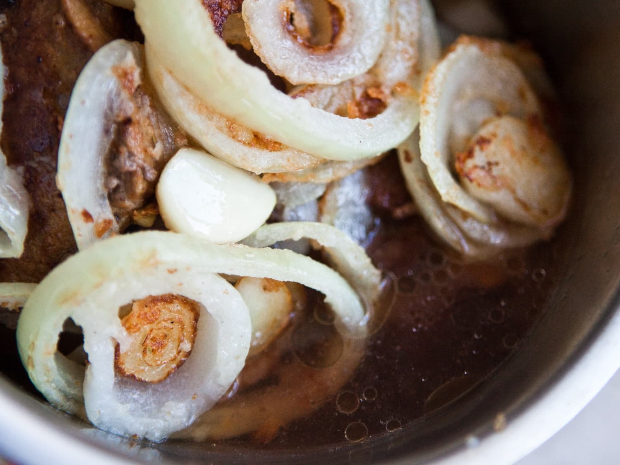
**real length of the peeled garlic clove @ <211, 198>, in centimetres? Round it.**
2

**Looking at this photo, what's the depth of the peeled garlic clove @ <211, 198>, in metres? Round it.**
0.16

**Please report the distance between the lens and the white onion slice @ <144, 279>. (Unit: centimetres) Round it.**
14

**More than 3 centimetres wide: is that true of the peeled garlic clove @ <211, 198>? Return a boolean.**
false

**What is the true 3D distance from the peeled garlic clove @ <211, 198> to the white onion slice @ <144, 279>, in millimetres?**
22

